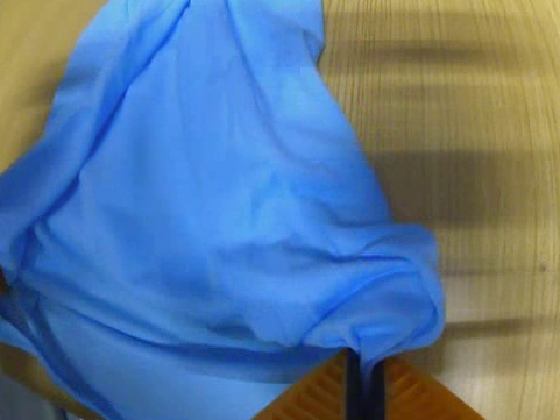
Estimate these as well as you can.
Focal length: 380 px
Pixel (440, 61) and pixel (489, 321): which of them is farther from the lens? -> pixel (440, 61)
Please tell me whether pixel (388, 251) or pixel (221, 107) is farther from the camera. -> pixel (221, 107)
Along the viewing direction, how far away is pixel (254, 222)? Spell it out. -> one hundred seventy-one millimetres
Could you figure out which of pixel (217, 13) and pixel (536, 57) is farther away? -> pixel (217, 13)
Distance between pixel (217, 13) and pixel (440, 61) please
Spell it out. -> one hundred forty-five millimetres
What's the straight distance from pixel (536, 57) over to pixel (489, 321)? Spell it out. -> one hundred sixty-one millimetres
